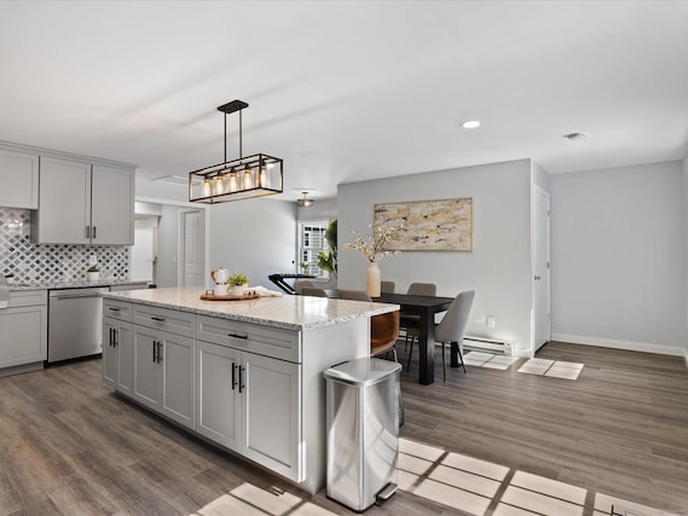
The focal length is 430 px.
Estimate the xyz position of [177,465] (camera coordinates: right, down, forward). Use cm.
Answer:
(-99, 123, 251)

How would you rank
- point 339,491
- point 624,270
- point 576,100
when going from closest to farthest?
point 339,491 < point 576,100 < point 624,270

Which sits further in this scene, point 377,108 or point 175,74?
point 377,108

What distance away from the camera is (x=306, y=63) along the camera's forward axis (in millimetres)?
2641

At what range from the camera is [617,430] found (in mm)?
3066

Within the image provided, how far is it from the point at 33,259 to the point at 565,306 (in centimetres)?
684

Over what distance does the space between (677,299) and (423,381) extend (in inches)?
143

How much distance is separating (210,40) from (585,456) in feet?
10.9

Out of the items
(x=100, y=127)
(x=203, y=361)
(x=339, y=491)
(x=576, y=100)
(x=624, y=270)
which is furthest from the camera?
(x=624, y=270)

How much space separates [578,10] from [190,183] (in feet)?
9.43

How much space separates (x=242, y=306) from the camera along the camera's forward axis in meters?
2.85

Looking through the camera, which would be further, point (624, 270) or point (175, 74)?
point (624, 270)

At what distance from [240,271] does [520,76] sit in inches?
254

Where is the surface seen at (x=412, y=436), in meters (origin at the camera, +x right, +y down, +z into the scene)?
(0.47, 1.23, 2.94)

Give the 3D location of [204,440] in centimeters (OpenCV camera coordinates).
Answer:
(-92, 120, 280)

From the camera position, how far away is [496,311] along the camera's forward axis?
5400mm

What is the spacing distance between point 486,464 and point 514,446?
1.18 feet

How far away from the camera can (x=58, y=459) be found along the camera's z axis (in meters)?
2.56

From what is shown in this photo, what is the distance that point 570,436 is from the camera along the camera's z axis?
296cm

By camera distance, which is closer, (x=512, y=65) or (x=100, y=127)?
(x=512, y=65)

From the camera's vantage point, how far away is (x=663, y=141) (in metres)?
4.43

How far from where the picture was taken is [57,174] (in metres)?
4.78

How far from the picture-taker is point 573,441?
2.89 m
